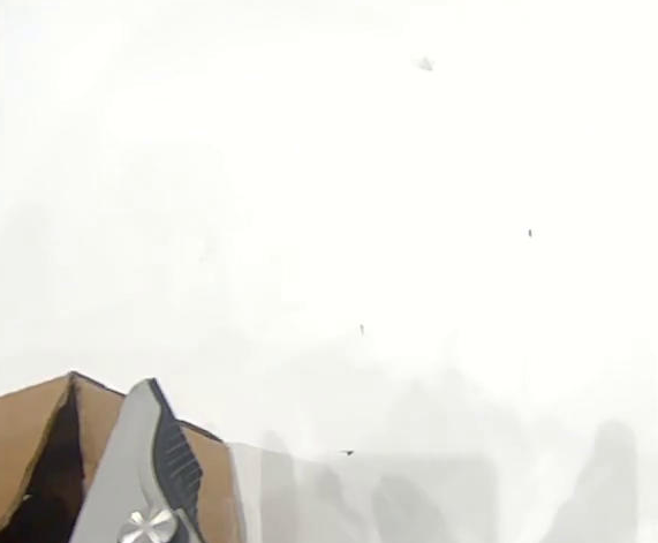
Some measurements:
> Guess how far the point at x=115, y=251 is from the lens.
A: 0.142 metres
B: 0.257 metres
B: 0.257 metres
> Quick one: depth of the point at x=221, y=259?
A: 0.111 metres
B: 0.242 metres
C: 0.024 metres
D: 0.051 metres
B: 0.242 metres
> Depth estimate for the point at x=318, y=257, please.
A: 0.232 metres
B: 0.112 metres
A: 0.232 metres
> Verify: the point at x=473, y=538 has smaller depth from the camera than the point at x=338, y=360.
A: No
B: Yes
B: Yes
